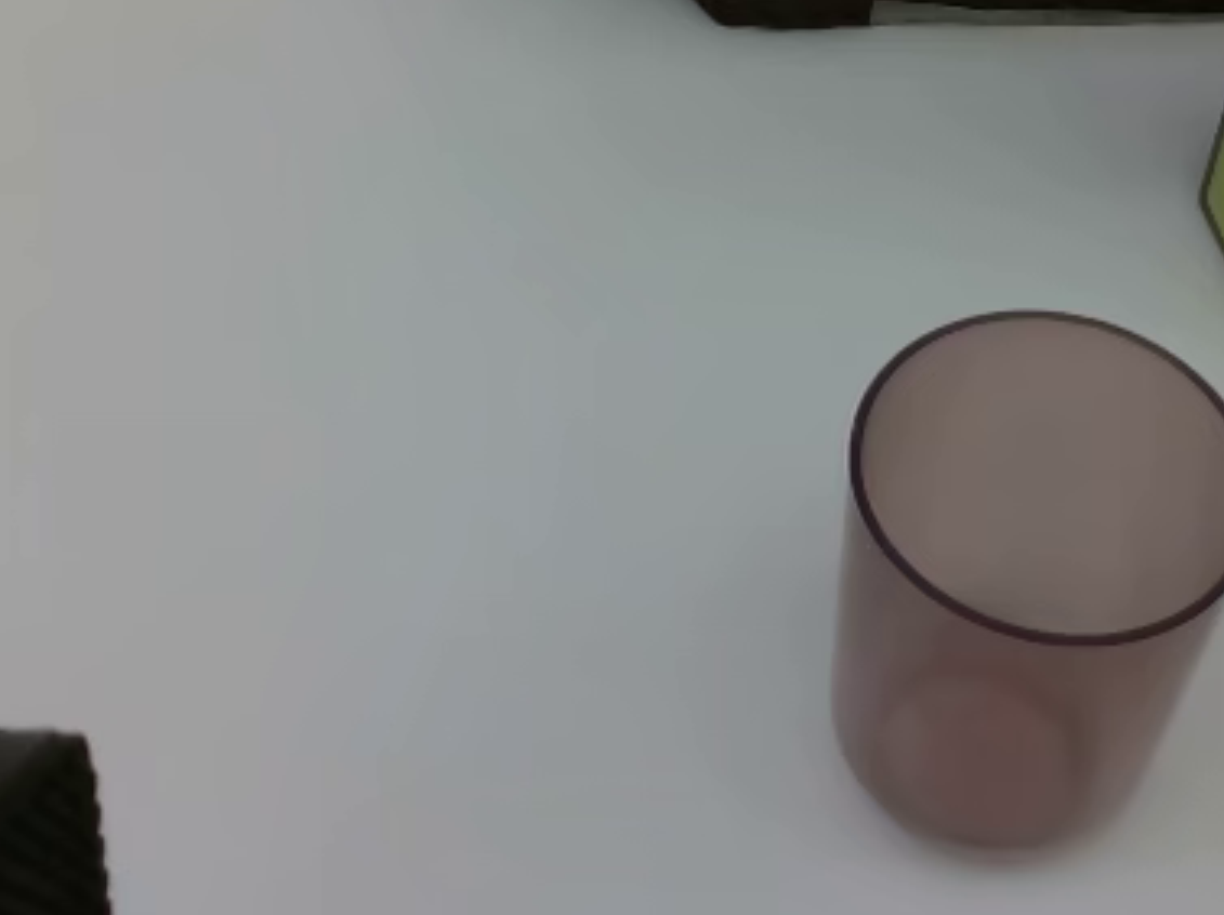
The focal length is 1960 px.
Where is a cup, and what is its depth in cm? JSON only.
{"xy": [1053, 485], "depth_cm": 37.9}
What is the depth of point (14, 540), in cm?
42.1
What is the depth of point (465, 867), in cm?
37.6
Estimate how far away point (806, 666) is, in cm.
40.7
